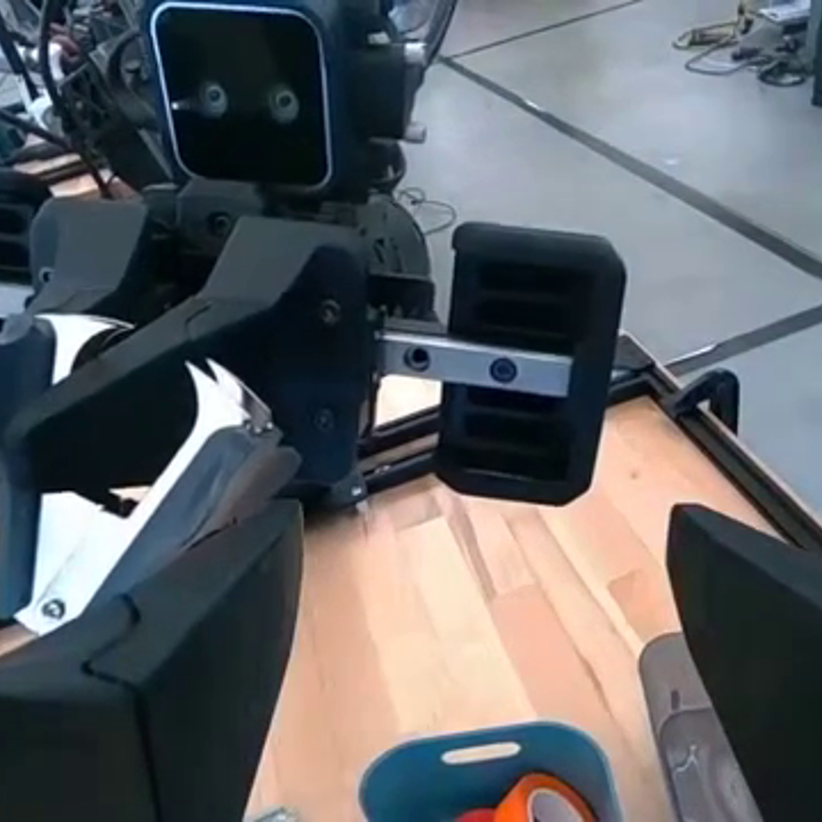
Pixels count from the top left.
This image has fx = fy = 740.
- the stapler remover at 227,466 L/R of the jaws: left
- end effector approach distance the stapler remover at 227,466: 3 centimetres
